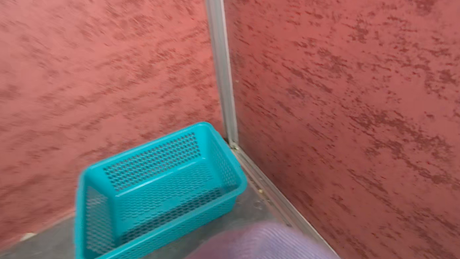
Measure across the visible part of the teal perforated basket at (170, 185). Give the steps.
True size ≈ 25.2 cm
Edge pixels: (126, 151), (172, 241)
Size in pixels = √((172 - 126)² + (241 - 151)²) = 101 px
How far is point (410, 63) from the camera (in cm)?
22.7
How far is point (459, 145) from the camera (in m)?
0.216
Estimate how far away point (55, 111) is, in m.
0.478
